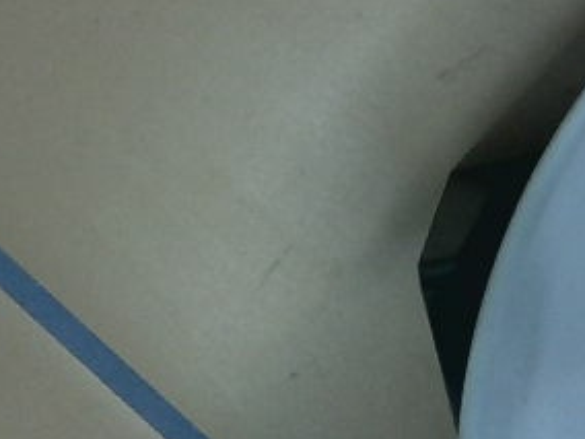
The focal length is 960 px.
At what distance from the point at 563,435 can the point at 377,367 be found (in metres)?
0.089

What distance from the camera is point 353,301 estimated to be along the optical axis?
0.256 meters

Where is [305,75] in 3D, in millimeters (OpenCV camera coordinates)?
(3, -37, 242)

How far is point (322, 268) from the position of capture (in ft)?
0.838

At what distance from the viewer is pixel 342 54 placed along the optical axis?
23.8 cm

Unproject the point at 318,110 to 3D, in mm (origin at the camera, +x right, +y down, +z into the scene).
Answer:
(7, -28, 244)

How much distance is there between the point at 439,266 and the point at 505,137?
7.6 centimetres

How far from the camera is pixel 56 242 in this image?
0.891ft

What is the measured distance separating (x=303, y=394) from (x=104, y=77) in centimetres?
10.2

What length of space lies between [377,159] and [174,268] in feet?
0.214

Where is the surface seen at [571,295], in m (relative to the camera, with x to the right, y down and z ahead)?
(0.050, 0.014, 0.169)

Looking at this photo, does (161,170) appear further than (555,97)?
Yes

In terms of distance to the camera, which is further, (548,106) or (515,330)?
(548,106)

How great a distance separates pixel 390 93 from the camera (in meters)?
0.238

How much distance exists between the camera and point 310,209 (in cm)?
25.2

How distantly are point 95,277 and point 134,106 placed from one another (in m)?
0.051

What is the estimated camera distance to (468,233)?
183 mm

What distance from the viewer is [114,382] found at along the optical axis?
279mm

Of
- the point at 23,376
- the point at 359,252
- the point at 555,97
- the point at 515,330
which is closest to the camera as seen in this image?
the point at 515,330

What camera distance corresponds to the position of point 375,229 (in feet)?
0.817

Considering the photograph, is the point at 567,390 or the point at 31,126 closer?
the point at 567,390

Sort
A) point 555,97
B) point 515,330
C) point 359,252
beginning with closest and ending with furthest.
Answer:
point 515,330
point 555,97
point 359,252

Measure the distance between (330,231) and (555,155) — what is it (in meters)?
0.120
